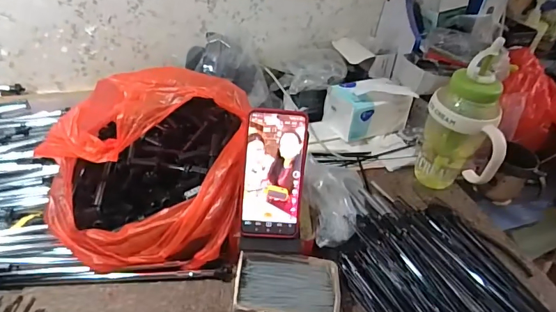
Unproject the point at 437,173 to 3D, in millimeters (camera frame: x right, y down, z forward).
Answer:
(287, 31, 730)

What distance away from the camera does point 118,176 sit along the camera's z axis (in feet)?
1.899

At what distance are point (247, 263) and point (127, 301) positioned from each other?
0.157 m

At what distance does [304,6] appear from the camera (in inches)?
33.26

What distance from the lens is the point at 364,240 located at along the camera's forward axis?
23.13 inches

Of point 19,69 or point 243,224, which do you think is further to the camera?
point 19,69

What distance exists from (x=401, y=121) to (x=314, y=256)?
1.262 ft

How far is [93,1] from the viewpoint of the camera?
0.689 m

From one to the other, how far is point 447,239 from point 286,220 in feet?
0.833

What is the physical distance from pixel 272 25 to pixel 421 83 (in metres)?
0.325

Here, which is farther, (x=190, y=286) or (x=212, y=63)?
(x=212, y=63)

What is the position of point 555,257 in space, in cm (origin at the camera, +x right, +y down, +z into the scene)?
(94.4, 34.5, 138.2)

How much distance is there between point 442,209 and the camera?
67.9 centimetres

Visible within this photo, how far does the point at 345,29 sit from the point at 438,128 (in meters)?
0.357

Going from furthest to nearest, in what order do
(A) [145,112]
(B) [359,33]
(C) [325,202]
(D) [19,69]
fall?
(B) [359,33]
(D) [19,69]
(C) [325,202]
(A) [145,112]

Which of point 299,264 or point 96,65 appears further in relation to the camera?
point 96,65

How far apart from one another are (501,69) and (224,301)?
679 mm

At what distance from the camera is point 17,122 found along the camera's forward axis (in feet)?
2.228

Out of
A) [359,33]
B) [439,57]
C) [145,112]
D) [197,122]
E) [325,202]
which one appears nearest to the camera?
[145,112]

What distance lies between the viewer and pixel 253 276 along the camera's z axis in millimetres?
530

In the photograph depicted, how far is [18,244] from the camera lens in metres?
0.544

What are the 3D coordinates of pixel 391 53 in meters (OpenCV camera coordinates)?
(0.248, -0.222, 0.884)

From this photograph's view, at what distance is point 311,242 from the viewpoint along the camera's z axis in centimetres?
56.9
